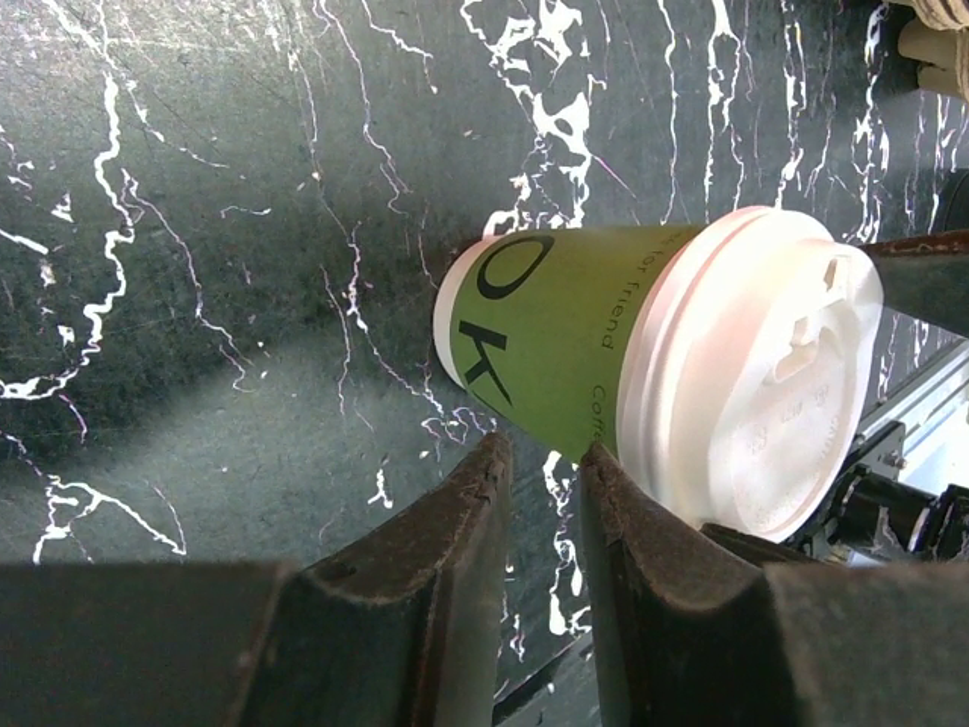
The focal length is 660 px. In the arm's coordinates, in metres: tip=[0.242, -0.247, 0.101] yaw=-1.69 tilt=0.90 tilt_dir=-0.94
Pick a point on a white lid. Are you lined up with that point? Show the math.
White lid: at (750, 352)
Spot straight below the gripper: (361, 363)
Gap right in the image: about 0.023 m
Gap up in the image: about 0.026 m
Image right, in the arm's axes = (cos(yaw), sin(yaw)) = (cos(-1.69), sin(-1.69)) = (-0.119, -0.993)
Image up, in the arm's axes = (-sin(yaw), cos(yaw)) = (0.993, -0.119)
Move = gap right * image right + gap up * image up = 0.023 * (-0.119, -0.993) + 0.026 * (0.993, -0.119) = (0.023, -0.026) m
New position = tip + move = (0.242, -0.247) + (0.023, -0.026) = (0.265, -0.273) m
Length of the move = sqrt(0.023^2 + (-0.026)^2) = 0.035 m
Lined up (within 0.02 m)? 0.035 >= 0.02, so no
